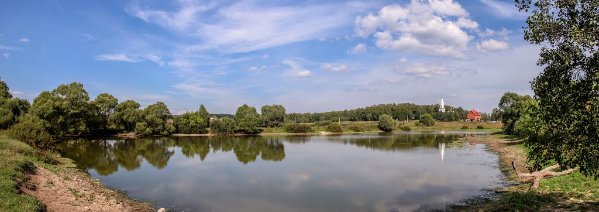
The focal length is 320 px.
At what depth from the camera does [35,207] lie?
400 inches

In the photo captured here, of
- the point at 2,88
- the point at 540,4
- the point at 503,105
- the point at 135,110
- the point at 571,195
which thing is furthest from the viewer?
the point at 135,110

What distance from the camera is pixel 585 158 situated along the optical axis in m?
6.69

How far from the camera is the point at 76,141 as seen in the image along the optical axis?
52.8 m

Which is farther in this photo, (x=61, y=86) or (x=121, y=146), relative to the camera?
(x=61, y=86)

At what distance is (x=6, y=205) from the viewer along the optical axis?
9.52 metres

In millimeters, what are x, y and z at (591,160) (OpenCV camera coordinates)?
(6072, 1124, 6578)

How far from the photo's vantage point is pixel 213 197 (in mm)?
17234

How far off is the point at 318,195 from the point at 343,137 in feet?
183

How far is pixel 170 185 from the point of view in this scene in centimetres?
2014

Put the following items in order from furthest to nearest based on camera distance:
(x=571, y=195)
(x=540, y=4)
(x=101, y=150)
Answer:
(x=101, y=150)
(x=571, y=195)
(x=540, y=4)

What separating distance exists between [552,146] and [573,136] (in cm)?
48

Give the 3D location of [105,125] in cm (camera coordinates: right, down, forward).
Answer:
(-4282, 431, 6969)

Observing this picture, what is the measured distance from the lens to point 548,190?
46.2 ft

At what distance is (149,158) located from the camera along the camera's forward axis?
1363 inches

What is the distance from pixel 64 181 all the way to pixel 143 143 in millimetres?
40825

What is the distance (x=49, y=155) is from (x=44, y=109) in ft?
94.0

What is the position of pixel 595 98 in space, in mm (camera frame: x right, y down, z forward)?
(5703, -152, 6105)

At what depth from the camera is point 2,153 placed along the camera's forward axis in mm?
17766

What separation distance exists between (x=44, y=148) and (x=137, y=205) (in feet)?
66.7

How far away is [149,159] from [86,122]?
124 ft

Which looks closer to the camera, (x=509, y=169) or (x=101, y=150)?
(x=509, y=169)
